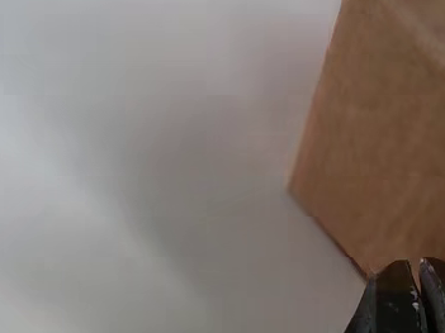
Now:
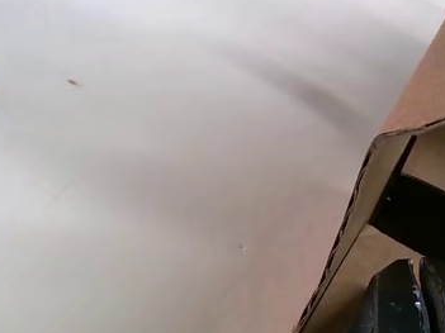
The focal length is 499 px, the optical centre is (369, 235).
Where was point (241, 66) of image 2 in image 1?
out of view
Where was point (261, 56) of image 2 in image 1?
out of view
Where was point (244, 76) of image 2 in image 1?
out of view
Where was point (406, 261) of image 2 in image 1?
on the gripper
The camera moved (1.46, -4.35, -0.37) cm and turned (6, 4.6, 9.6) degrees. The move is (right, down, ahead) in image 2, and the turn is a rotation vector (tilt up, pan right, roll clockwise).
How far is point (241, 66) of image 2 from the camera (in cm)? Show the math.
Same point in image 1: out of view, so can't triangulate
Depth by eye ≈ 21.0 cm
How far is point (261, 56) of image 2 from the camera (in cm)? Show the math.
Same point in image 1: out of view, so can't triangulate
Depth by eye ≈ 21.7 cm
